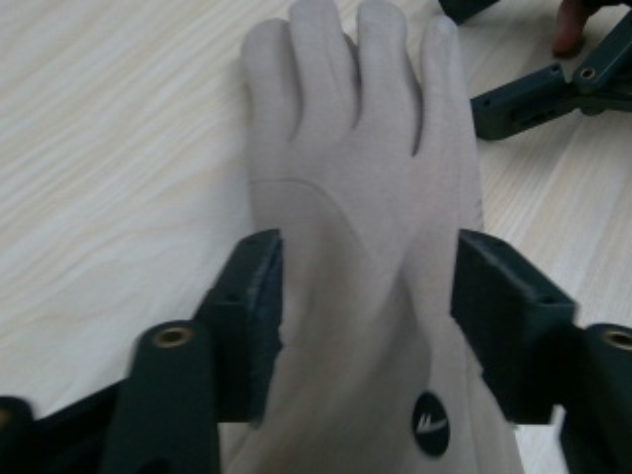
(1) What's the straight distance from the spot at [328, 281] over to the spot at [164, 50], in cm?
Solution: roughly 13.9 cm
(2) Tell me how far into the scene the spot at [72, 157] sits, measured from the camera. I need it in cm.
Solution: 17.2 cm, roughly.
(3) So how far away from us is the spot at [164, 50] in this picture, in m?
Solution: The spot at [164, 50] sits about 0.203 m away.
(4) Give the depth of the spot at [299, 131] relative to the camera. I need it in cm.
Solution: It's about 17.8 cm away.
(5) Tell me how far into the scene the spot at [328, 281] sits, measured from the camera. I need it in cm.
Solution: It's about 14.6 cm away.
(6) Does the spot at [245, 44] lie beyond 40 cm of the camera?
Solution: no
